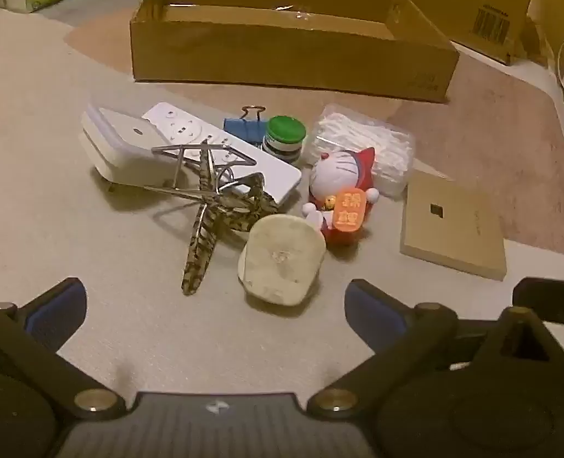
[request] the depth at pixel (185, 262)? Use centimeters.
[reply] 25.4 cm
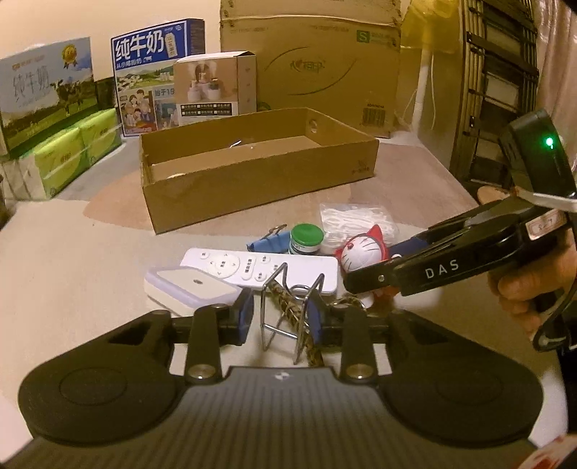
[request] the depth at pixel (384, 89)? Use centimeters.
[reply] 51.9 cm
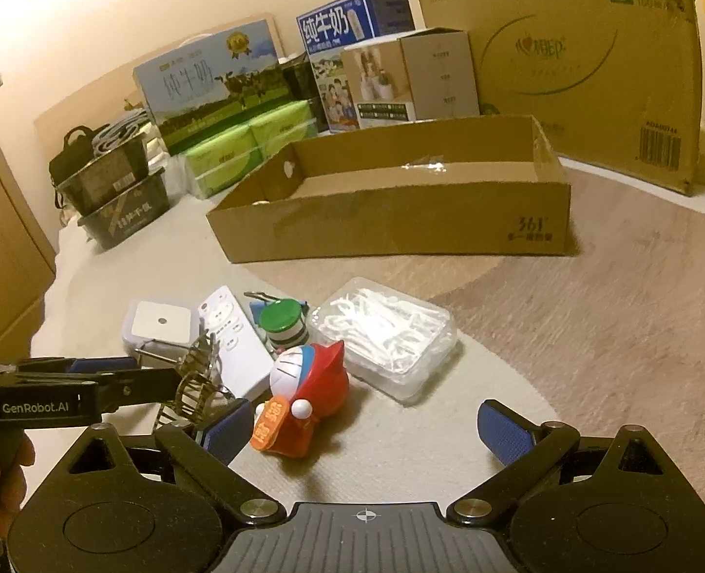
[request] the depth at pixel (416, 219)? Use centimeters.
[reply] 28.8 cm
